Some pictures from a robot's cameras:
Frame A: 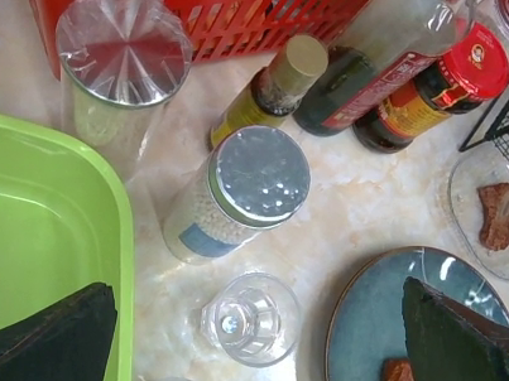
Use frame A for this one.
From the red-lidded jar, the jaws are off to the left as seen in the photo.
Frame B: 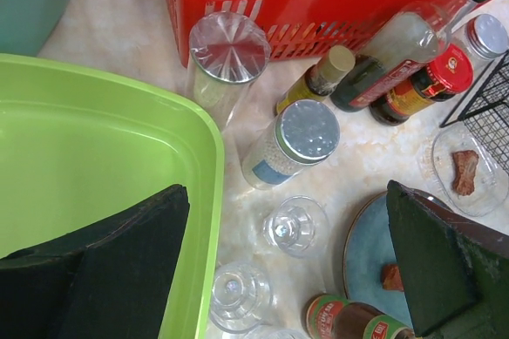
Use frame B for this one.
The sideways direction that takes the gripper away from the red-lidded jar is left.
